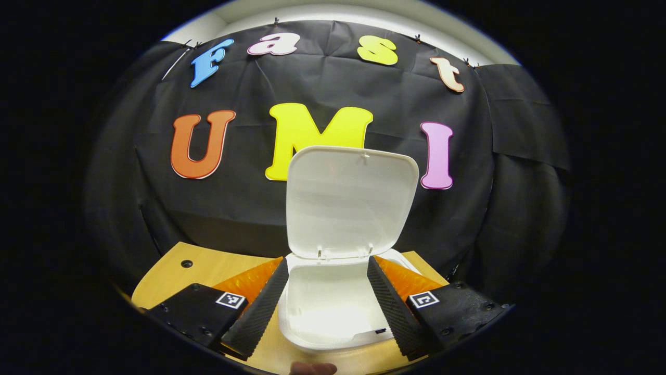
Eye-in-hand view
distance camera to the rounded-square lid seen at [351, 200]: 22.9 centimeters
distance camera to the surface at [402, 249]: 60.4 centimeters
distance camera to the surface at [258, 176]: 49.8 centimeters
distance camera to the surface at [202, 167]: 44.5 centimeters
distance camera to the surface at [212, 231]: 49.9 centimeters
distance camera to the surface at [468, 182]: 54.5 centimeters
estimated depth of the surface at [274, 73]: 41.7 centimeters
